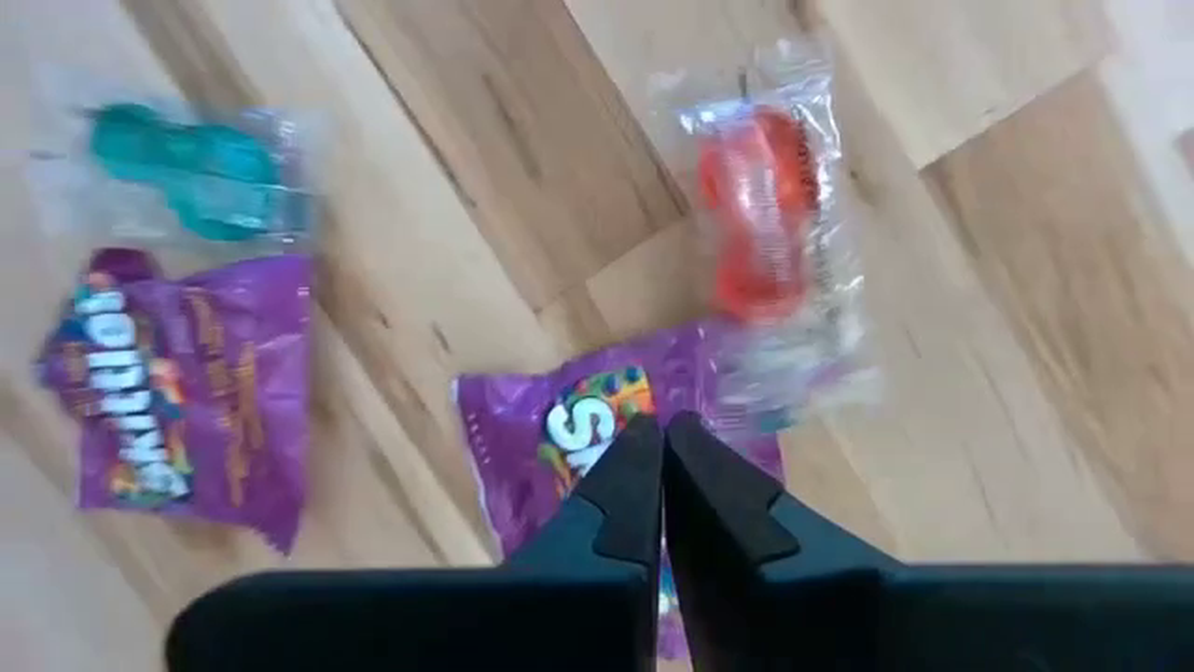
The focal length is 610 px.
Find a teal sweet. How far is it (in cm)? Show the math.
Location: (200, 161)
Opposite edges: (92, 152), (281, 197)
Apparent span = √((281 - 92)² + (197 - 152)²) = 194 px
True span ≈ 4.8 cm
Depth = focal length × true span / apparent span = 610 × 4.8 / 194 = 15.1 cm
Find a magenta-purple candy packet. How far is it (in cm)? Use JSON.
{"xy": [172, 364], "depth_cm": 14.8}
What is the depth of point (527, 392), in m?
0.144
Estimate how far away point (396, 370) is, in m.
0.149
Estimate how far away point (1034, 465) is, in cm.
13.4
